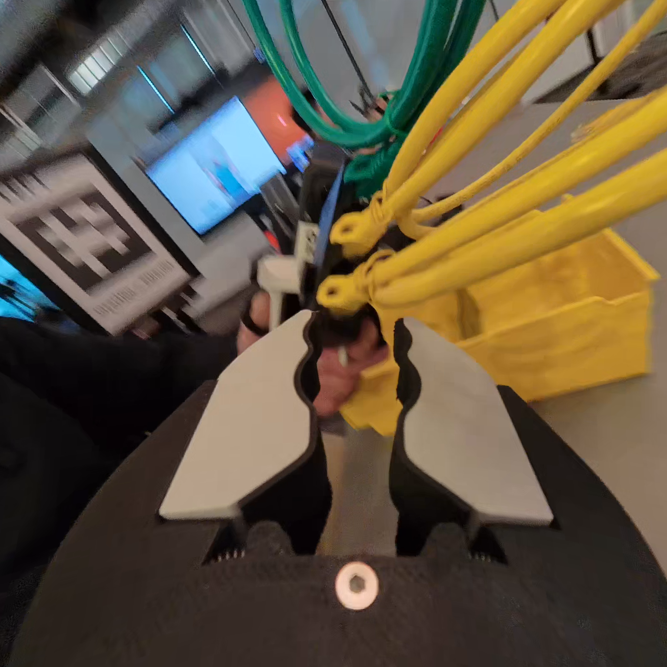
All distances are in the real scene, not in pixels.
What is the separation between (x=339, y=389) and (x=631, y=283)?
0.247 m

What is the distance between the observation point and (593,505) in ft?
0.196

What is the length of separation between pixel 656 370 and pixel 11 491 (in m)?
0.534

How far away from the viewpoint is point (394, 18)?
12.969 feet

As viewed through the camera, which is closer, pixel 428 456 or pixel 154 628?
pixel 154 628

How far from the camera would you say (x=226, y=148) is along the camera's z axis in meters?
3.434

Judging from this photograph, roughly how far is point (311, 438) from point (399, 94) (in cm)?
11.2

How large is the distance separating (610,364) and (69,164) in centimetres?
85.8

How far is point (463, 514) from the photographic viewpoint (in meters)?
0.061

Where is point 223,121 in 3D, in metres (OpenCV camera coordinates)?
(-0.962, -1.895, 3.319)

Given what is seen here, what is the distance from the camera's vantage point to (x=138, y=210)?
2.414 feet

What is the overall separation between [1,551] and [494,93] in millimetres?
390

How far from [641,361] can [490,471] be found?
1.011ft

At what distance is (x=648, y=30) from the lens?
4.42 inches

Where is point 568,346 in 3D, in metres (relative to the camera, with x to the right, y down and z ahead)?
(0.196, 0.012, 0.276)

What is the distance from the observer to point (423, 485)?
66 millimetres

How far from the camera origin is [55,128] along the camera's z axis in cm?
419.5

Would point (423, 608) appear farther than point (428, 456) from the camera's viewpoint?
No

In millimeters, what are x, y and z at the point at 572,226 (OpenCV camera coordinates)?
(44, -19, 62)

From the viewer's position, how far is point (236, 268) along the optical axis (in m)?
4.406
